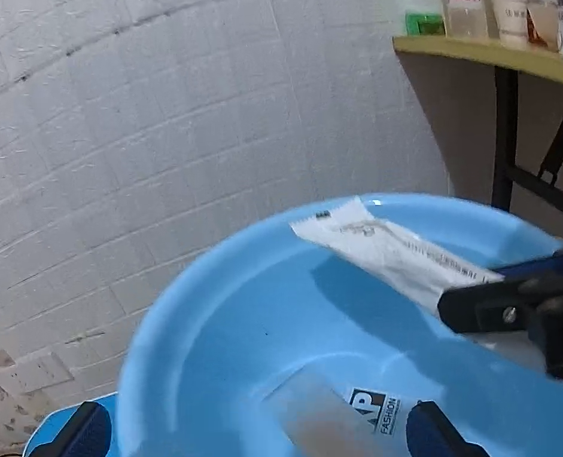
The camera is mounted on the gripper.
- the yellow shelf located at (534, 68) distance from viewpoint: 0.309 metres.
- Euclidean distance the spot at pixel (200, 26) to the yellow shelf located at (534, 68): 0.433 metres.
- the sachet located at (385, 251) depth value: 0.172 metres.
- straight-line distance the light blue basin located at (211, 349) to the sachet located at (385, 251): 0.118 metres.
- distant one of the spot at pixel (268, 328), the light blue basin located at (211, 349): The spot at pixel (268, 328).
